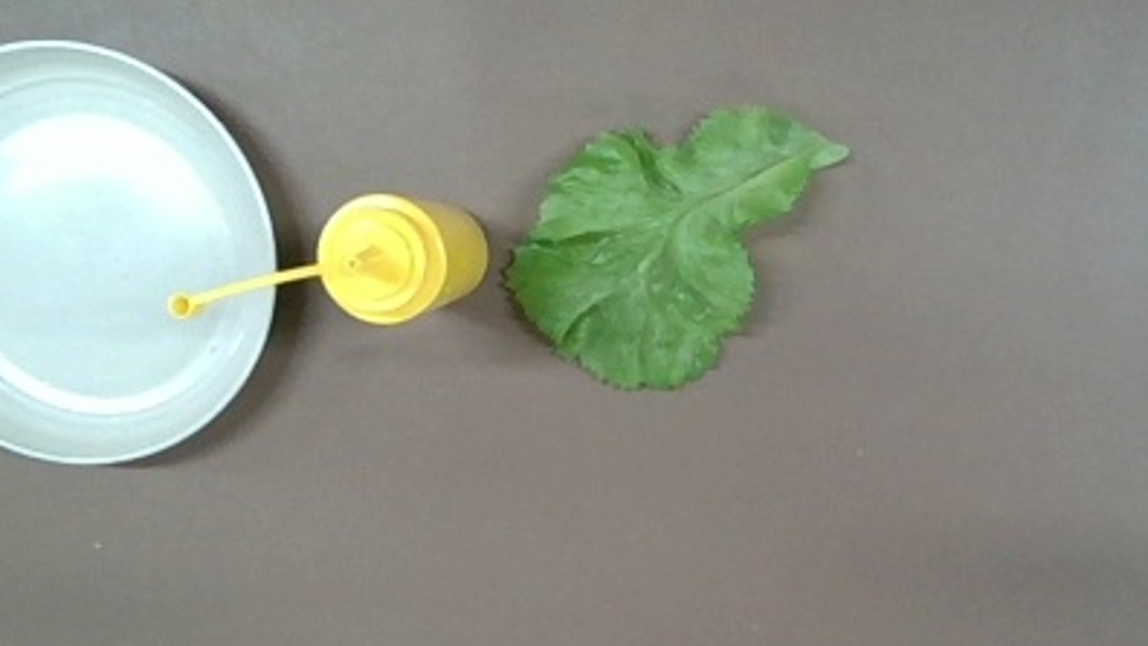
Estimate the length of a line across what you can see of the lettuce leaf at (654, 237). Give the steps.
Physical size ≈ 14.3 cm
Edges: (576, 361), (736, 109)
Size in pixels = √((736 - 576)² + (361 - 109)²) = 299 px
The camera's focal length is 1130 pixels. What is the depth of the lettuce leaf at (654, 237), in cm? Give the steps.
Depth = focal length × physical size / size in pixels = 1130 × 14.3 / 299 = 54.0 cm
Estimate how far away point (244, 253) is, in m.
0.543
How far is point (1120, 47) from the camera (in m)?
0.535
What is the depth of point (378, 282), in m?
0.407
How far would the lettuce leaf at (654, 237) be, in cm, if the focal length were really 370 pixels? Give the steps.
Depth = focal length × physical size / size in pixels = 370 × 14.3 / 299 = 17.7 cm
